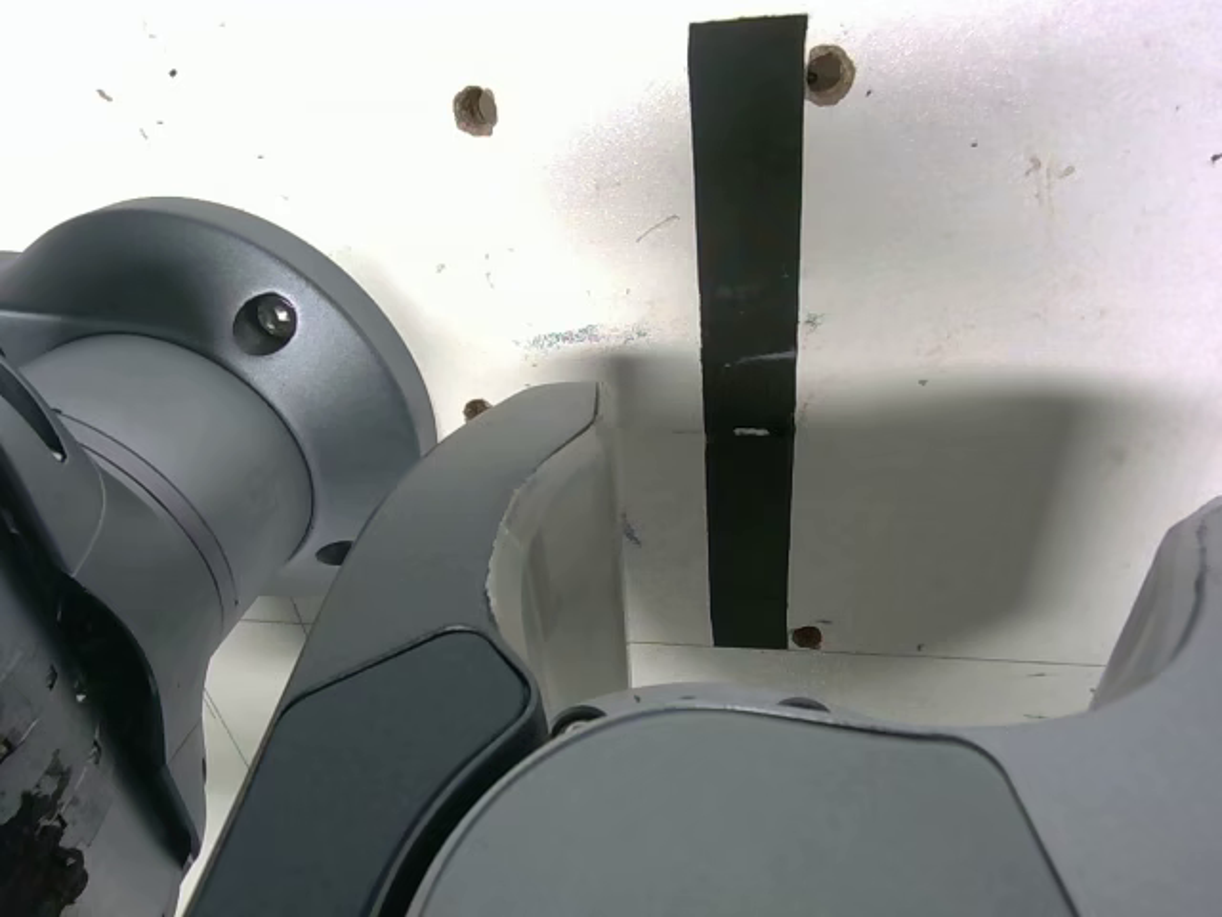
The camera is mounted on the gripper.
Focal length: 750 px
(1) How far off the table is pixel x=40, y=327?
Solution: Its height is 1.0 in.
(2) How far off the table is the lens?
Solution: It's 5.8 in up.
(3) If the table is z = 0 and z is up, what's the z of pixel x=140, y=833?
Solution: It's 3.6 in up.
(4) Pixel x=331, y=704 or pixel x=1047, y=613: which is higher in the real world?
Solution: It's pixel x=331, y=704.
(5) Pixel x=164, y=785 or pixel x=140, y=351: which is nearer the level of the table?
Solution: It's pixel x=140, y=351.
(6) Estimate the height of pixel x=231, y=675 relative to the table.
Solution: It's 0.0 in up.
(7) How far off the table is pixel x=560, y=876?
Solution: Its height is 4.8 in.
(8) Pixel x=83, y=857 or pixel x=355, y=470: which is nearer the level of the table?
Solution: It's pixel x=355, y=470.
